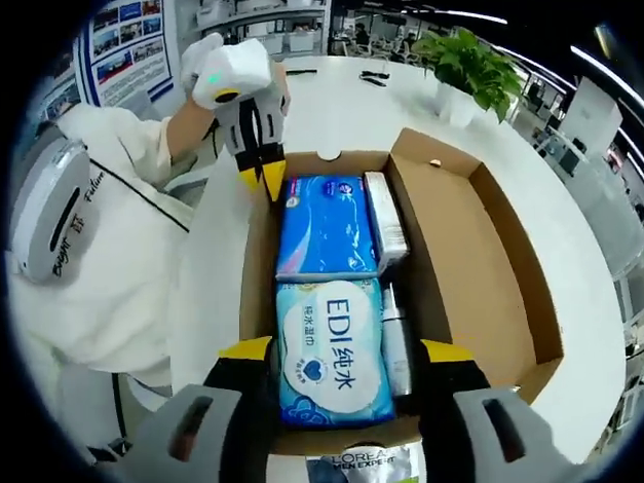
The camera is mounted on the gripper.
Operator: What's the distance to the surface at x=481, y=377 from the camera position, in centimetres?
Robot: 5.6 centimetres
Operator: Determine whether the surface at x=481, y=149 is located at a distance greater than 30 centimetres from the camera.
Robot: yes
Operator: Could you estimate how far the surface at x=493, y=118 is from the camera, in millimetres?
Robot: 651 millimetres
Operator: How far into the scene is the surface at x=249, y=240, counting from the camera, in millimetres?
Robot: 181 millimetres
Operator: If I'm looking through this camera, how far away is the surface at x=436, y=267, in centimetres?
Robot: 16.1 centimetres
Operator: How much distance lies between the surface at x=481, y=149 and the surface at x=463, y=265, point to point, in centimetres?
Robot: 50.7 centimetres
